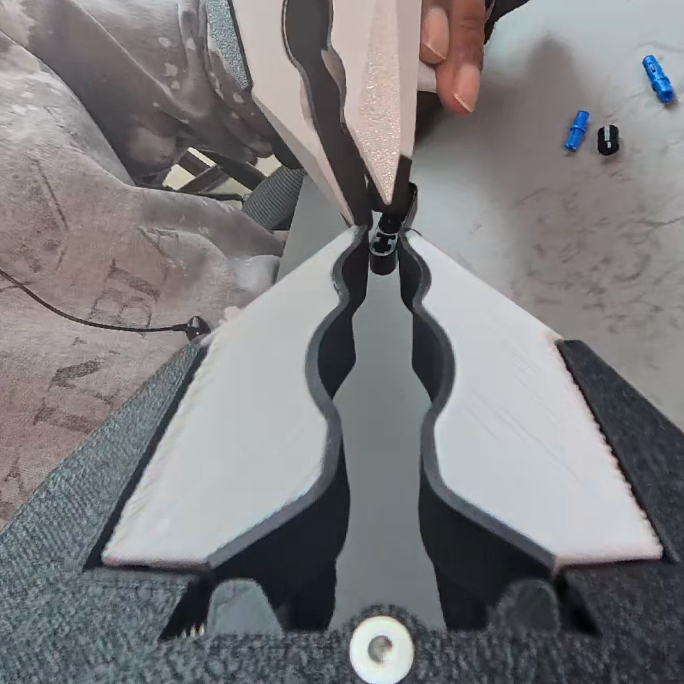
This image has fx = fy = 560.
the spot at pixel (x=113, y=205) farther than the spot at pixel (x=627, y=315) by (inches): 5
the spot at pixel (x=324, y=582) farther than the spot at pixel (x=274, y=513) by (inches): 5
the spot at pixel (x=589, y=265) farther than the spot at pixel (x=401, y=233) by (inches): 2
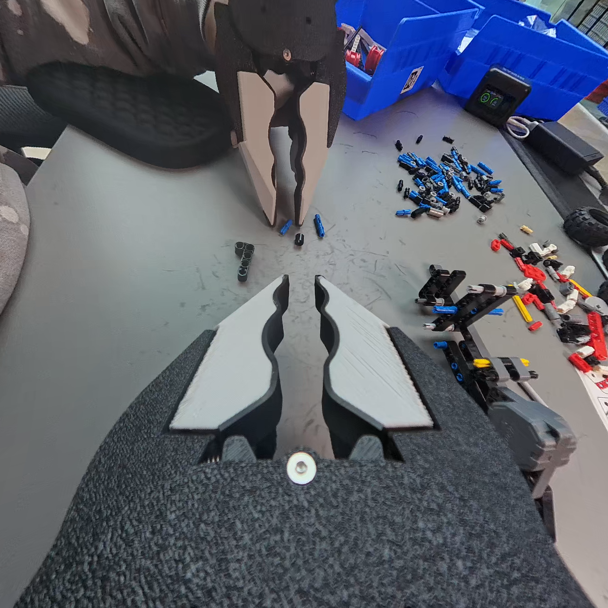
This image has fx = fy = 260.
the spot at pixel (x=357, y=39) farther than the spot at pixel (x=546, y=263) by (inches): 6
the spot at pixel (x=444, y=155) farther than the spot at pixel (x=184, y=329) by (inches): 7
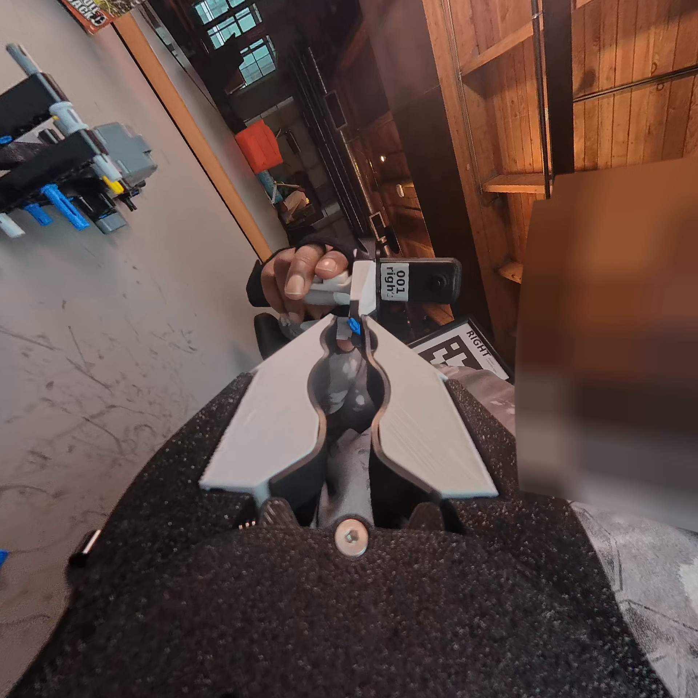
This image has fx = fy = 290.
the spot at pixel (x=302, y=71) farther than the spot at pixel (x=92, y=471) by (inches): 176
